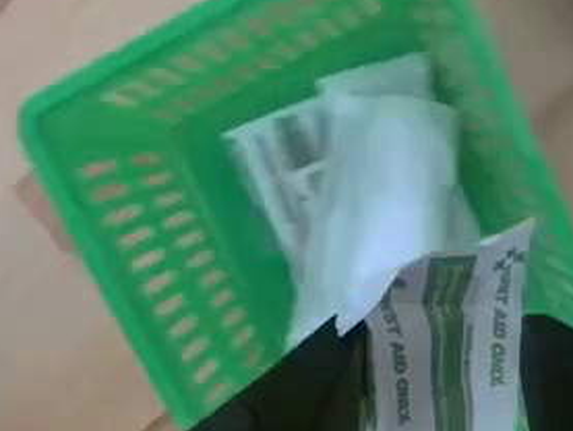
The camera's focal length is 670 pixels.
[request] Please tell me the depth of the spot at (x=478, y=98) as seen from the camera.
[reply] Around 168 mm.
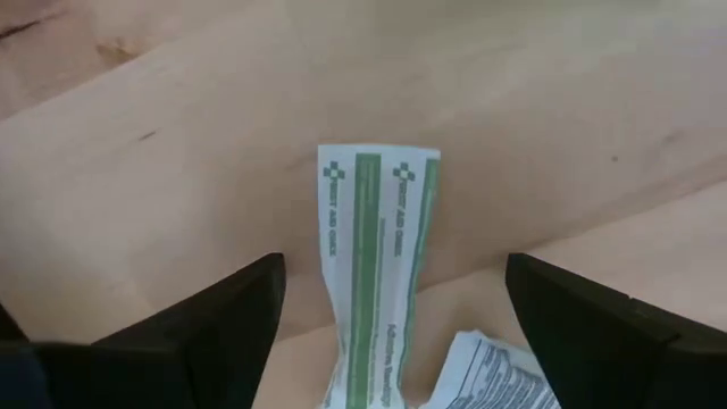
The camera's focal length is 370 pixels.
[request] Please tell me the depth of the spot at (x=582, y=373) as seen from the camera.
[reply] Around 77 mm.
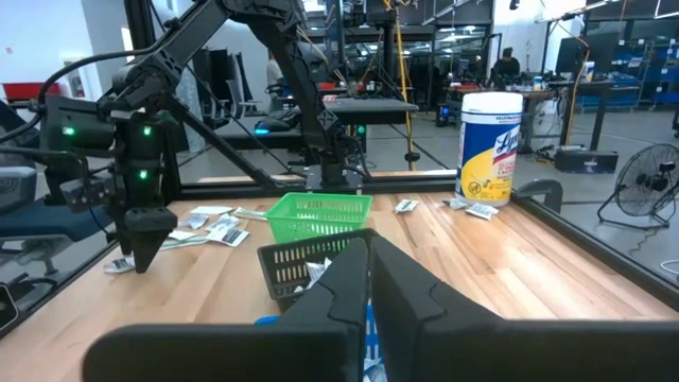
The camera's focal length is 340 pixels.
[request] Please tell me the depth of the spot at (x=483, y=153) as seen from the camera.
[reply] Around 634 mm.
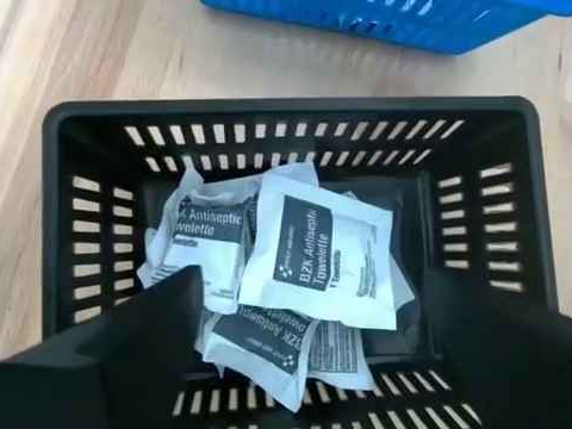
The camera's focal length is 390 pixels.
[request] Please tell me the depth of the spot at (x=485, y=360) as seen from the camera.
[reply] Around 82 mm.
